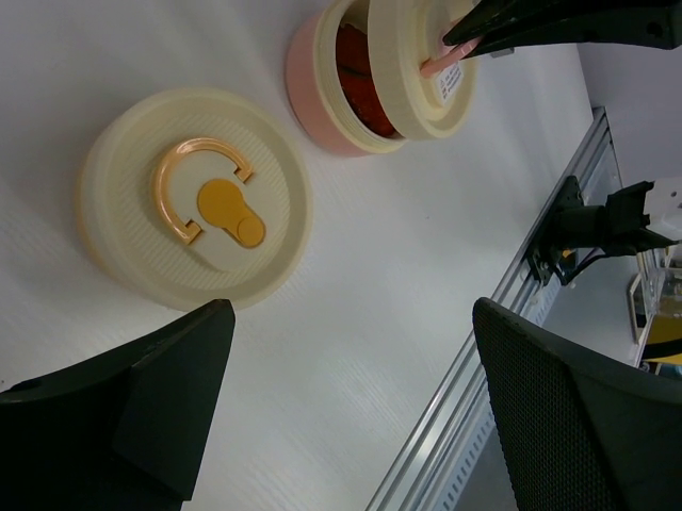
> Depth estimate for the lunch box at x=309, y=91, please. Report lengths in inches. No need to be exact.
about 11 in
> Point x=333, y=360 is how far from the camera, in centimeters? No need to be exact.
about 35 cm
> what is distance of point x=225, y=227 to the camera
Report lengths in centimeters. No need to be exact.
about 22 cm
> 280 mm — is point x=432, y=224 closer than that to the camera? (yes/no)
no
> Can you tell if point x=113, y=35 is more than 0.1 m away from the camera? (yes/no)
yes
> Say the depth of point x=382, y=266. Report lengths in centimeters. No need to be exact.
about 39 cm
